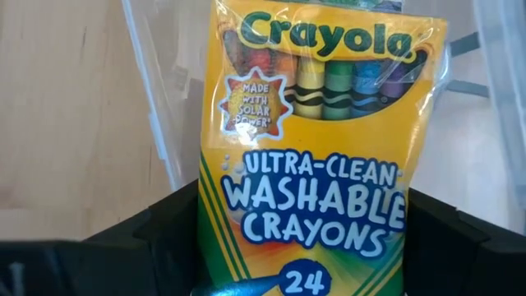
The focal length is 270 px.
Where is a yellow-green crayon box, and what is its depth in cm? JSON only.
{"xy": [312, 140], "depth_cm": 8.0}
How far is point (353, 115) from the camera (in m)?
0.08
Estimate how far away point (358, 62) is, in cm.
8.1
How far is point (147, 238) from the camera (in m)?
0.06
